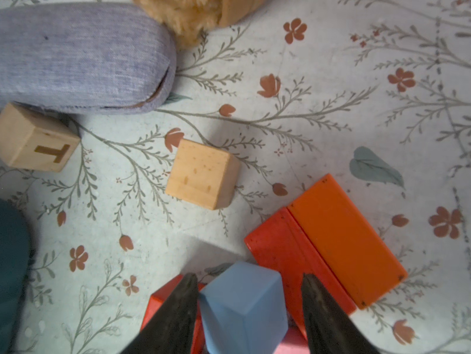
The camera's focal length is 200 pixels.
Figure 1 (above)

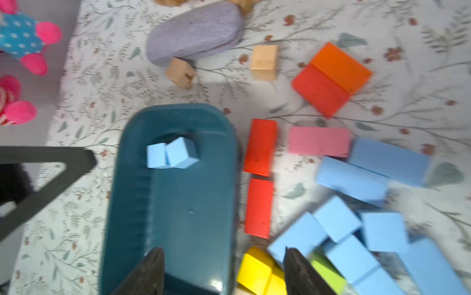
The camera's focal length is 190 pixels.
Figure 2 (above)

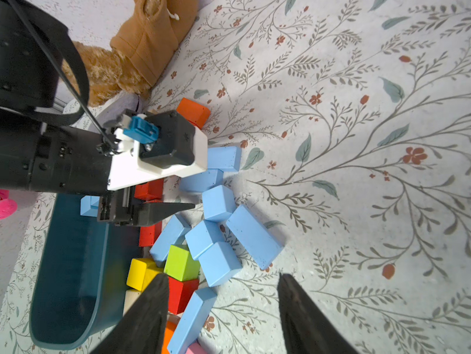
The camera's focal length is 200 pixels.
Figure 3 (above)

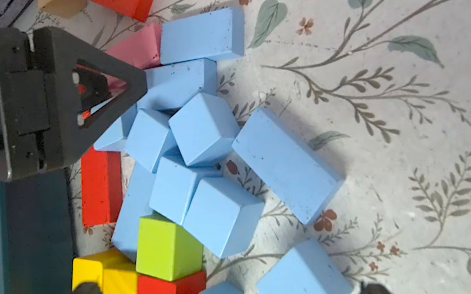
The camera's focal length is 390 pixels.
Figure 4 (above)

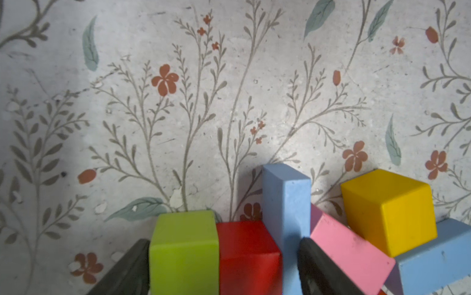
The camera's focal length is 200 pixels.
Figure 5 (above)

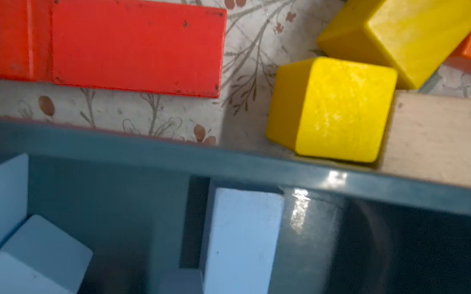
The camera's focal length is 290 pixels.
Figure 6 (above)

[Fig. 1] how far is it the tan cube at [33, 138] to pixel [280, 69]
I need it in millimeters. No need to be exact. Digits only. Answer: 166
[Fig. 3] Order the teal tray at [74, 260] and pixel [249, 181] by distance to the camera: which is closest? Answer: pixel [249, 181]
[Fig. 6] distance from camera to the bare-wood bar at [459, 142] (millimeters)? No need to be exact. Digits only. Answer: 112
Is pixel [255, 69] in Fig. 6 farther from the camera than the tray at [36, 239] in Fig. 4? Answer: No.
